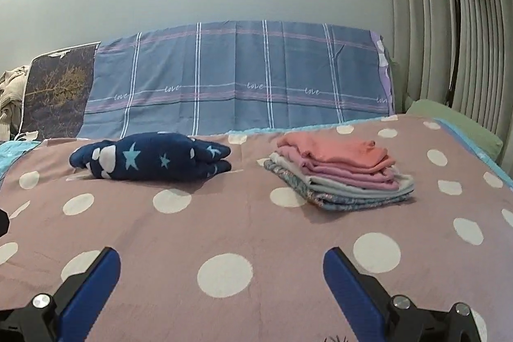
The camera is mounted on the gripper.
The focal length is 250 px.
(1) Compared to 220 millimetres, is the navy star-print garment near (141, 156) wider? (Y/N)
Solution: N
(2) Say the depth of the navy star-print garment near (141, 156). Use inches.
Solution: Looks like 19.3 inches.
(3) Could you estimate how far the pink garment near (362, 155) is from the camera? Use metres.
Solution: 0.424 metres or so.
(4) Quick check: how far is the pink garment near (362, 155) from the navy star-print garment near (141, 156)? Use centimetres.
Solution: Looks like 43.4 centimetres.
